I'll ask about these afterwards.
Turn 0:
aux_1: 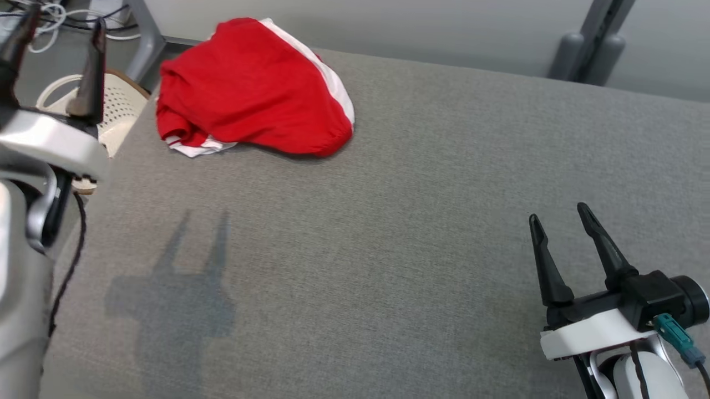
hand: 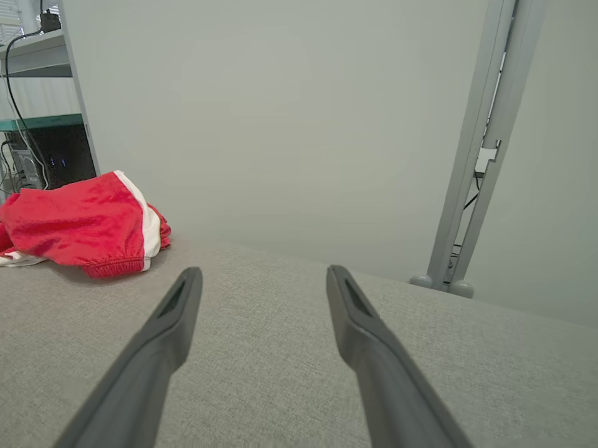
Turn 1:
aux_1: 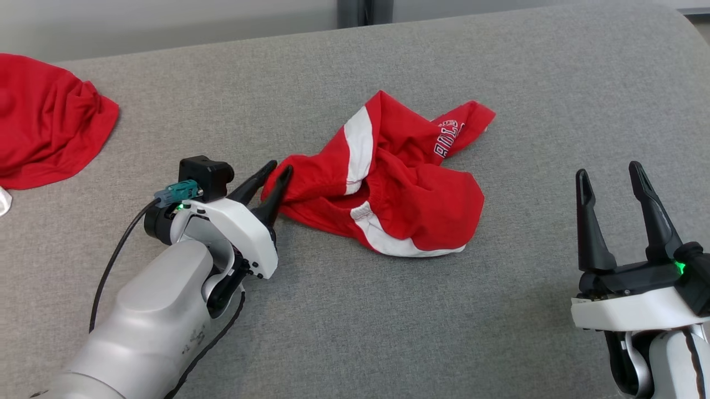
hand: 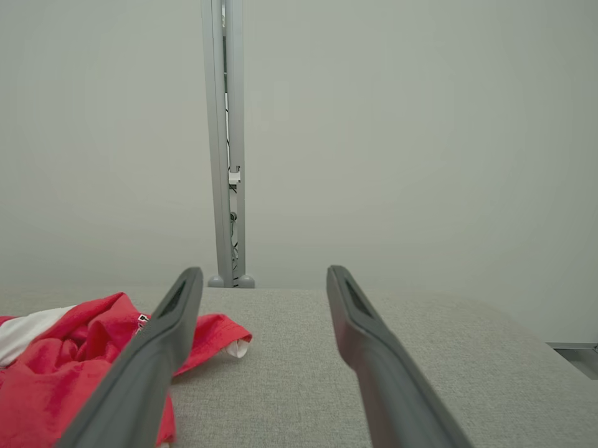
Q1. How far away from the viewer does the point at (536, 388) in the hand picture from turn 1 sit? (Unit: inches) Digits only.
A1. 11.8

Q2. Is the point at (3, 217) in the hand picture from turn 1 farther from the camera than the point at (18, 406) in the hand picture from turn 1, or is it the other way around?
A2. point at (3, 217) in the hand picture from turn 1

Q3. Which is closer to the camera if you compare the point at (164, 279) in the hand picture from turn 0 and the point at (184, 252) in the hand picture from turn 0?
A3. point at (164, 279) in the hand picture from turn 0

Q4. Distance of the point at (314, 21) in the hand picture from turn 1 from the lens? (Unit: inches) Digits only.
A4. 22.2

